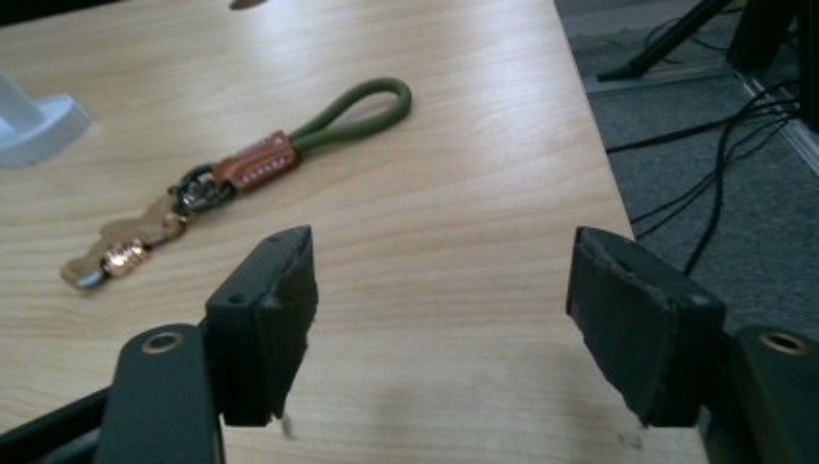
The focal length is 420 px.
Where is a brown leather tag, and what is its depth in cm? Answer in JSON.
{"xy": [265, 159], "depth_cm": 19.8}
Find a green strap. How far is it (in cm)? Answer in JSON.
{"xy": [313, 134], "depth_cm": 20.6}
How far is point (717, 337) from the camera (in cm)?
6.5
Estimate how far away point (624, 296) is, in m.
0.076
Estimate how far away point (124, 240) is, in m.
0.190
